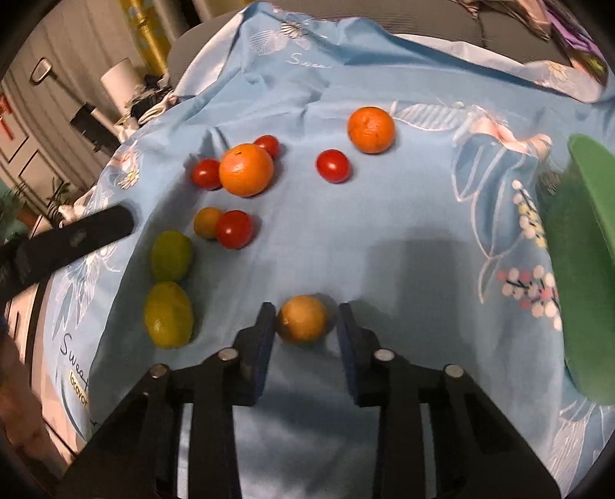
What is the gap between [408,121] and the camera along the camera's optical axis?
0.177 metres

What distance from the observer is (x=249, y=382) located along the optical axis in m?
0.068

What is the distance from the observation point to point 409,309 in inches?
4.71

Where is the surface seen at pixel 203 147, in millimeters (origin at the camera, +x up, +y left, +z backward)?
(106, 108, -208)

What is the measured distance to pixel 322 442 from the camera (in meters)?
0.091

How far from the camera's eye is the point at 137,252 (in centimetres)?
14.6

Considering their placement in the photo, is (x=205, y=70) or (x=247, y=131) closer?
(x=247, y=131)

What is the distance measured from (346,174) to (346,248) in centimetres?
6.0

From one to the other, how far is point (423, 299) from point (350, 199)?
0.286 feet

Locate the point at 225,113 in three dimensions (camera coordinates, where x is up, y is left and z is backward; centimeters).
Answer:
(20.7, 12.4, -29.3)

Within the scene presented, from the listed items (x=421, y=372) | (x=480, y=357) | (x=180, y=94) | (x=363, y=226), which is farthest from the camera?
(x=180, y=94)

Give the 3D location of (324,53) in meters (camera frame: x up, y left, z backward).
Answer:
(0.384, -0.031, -0.338)

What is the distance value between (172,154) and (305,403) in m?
0.288

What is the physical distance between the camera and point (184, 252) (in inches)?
6.01

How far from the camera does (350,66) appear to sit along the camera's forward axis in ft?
1.073

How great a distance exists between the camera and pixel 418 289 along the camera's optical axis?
0.124m

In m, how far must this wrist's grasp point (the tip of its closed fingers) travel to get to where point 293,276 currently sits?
0.028

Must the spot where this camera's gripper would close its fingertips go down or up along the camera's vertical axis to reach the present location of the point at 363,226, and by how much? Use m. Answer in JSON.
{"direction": "up", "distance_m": 0.053}

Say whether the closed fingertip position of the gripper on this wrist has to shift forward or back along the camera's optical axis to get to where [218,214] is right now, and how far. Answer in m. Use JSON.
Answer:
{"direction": "forward", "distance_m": 0.038}

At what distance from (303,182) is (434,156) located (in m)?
0.116

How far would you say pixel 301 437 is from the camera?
9.4 cm

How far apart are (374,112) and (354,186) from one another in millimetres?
67

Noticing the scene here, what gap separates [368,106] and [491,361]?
20.7 cm

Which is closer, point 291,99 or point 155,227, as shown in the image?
point 155,227

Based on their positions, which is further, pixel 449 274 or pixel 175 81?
pixel 175 81

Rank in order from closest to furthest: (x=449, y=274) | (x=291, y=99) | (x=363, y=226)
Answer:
(x=449, y=274) < (x=363, y=226) < (x=291, y=99)

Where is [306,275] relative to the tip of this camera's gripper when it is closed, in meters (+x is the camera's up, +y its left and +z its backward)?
(0.022, 0.002, -0.015)
